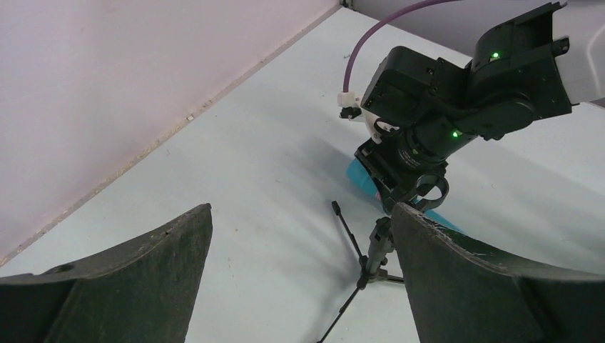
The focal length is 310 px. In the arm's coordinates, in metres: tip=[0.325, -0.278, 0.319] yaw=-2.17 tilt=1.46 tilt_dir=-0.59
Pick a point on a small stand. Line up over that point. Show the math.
Small stand: pixel (377, 246)
Going straight down, the gripper lands at: (329, 315)
Gap right in the picture ≈ 0.055 m
Gap up in the picture ≈ 0.037 m
Picture right, in the arm's axes = (cos(yaw), sin(yaw)) = (cos(-2.17), sin(-2.17)) = (-0.564, -0.826)
Picture up, in the arm's axes = (-sin(yaw), cos(yaw)) = (0.826, -0.564)
Move = gap right × picture right + gap up × picture up = 0.055 × (-0.564, -0.826) + 0.037 × (0.826, -0.564) = (0.000, -0.066) m
New position = tip + move = (0.325, -0.278) + (0.000, -0.066) = (0.325, -0.344) m
Length of the move = √(0.000² + (-0.066)²) = 0.066 m
Lined up to begin with (within 0.02 m)? 0.066 ≥ 0.02, so no
